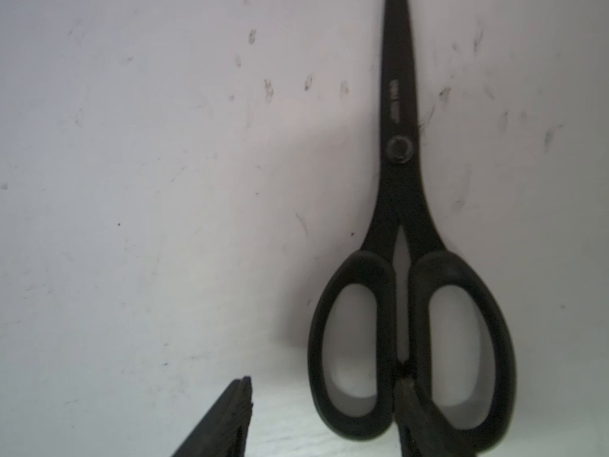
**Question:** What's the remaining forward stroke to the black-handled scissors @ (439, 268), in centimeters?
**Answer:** 2.1 cm

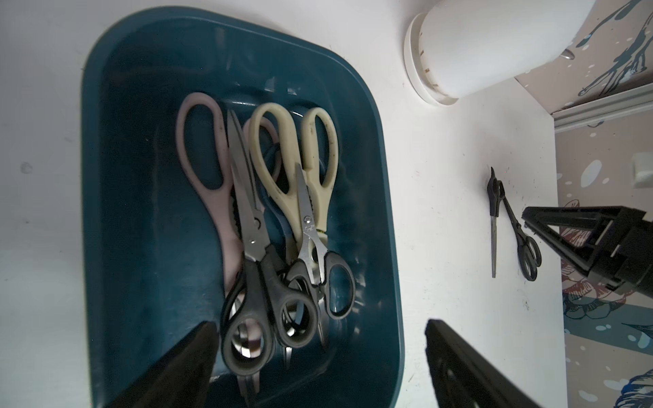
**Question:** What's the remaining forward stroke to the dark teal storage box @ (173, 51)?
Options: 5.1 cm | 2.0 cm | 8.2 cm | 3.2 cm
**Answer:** 8.2 cm

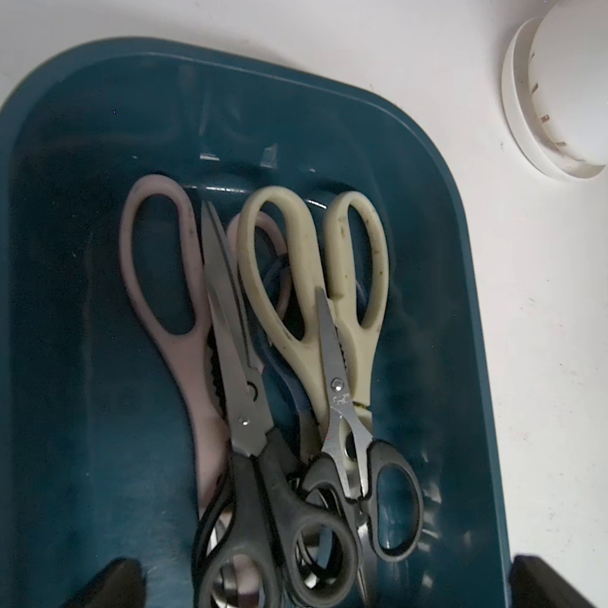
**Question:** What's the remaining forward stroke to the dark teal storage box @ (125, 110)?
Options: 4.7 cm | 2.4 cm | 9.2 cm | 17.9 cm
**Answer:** 9.2 cm

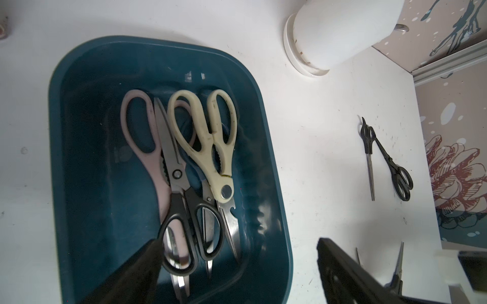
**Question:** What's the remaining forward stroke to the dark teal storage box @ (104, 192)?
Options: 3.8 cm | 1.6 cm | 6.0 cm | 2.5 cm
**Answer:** 6.0 cm

